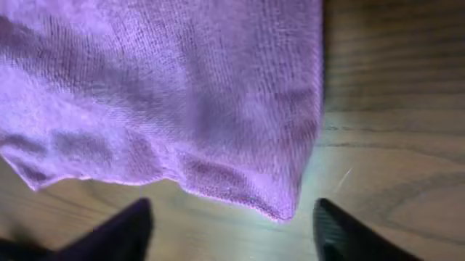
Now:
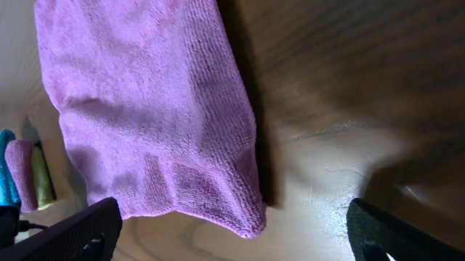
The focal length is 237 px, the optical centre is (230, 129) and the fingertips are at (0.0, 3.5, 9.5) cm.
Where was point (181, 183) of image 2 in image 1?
[195, 165]
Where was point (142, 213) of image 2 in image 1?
[118, 181]
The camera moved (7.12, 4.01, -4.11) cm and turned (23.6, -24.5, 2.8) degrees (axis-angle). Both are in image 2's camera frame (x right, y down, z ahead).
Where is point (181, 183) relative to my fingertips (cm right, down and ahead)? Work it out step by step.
Same point in image 1: (195, 165)
Lens distortion: small
Corrected for the turn = (195, 165) rotated by (-23.6, 24.5, -2.8) degrees = (308, 283)
Shift in x = 308 - 181 = 127 px
Pixels from centre = 308 - 230 = 78 px
Depth = (focal length · move right - pixels from centre · move ahead) / shift = (237 · 7.12 - 78 · (-4.11)) / 127 = (1687.44 - (-320.58)) / 127 = 2008.02 / 127 = 15.8 cm
Right of the camera = (x - centre x) · depth / focal length = (181 - 230) · 15.8 / 237 = -3.3 cm
Down from the camera = (y - centre y) · depth / focal length = (183 - 129) · 15.8 / 237 = 3.6 cm
From the fingertips = (right, down, depth) - fingertips = (-3.3, 3.6, 15.8) - (0.0, 3.5, 9.5) = (-3.3, 0.1, 6.3) cm
Would closing now pinch that exact spot? no
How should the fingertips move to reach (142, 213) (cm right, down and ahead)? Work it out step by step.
Same point in image 1: (118, 181)
Lens distortion: small
Corrected for the turn = (118, 181) rotated by (-23.6, 24.5, -2.8) degrees = (223, 293)
Shift in x = 223 - 142 = 81 px
Pixels from centre = 223 - 230 = -7 px
Depth = (focal length · move right - pixels from centre · move ahead) / shift = (237 · 7.12 - (-7) · (-4.11)) / 81 = (1687.44 - 28.77) / 81 = 1658.67 / 81 = 20.5 cm
Right of the camera ≈ -7.7 cm
Down from the camera ≈ 7.4 cm
From the fingertips = (right, down, depth) - fingertips = (-7.7, 7.4, 20.5) - (0.0, 3.5, 9.5) = (-7.7, 3.9, 11.0) cm
Would closing now pinch that exact spot? no
